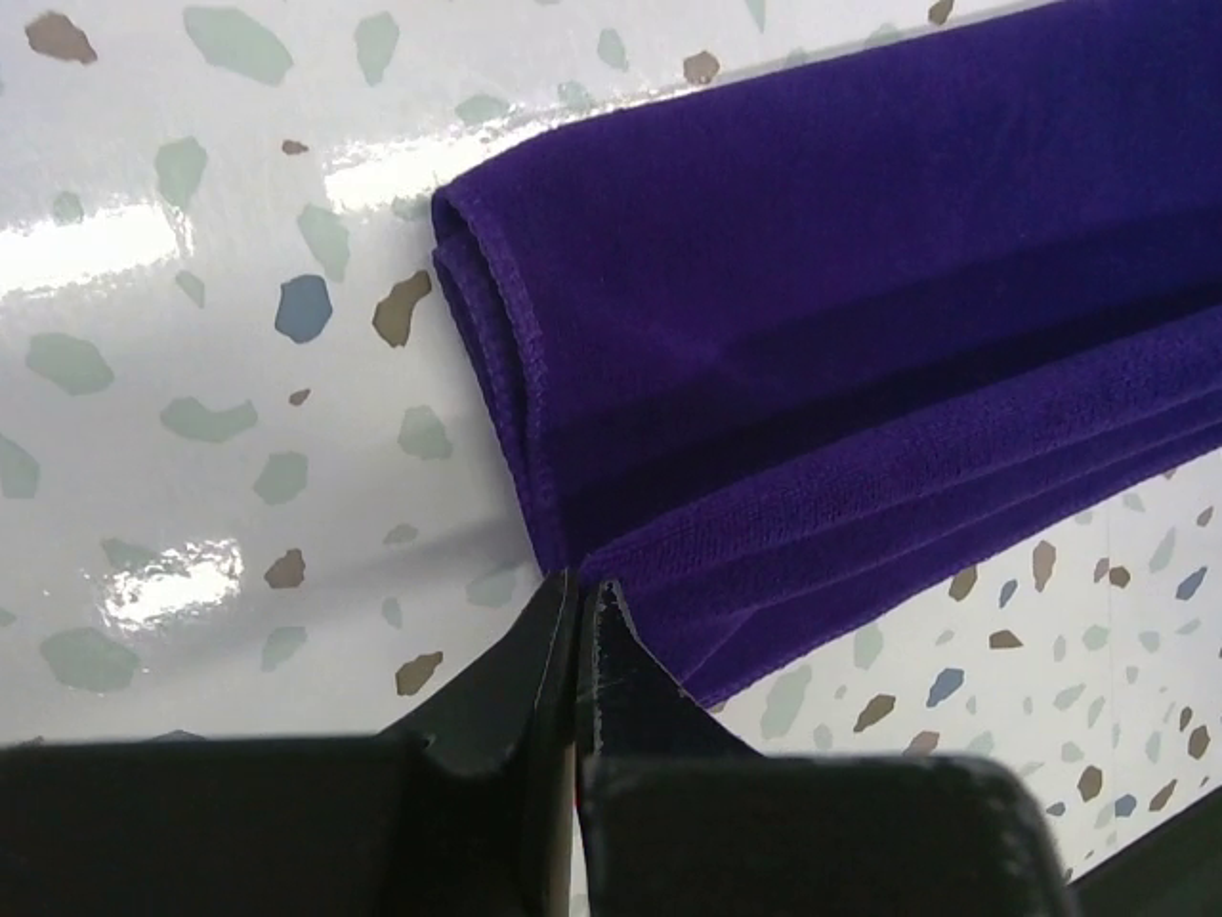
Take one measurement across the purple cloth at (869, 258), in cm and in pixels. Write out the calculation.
Actual size ≈ 16.3 cm
Edges: (802, 68), (975, 560)
Size in the image = √((975 - 802)² + (560 - 68)²) = 522 px
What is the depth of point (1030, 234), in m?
0.23
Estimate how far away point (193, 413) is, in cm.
16.8
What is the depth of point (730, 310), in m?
0.20
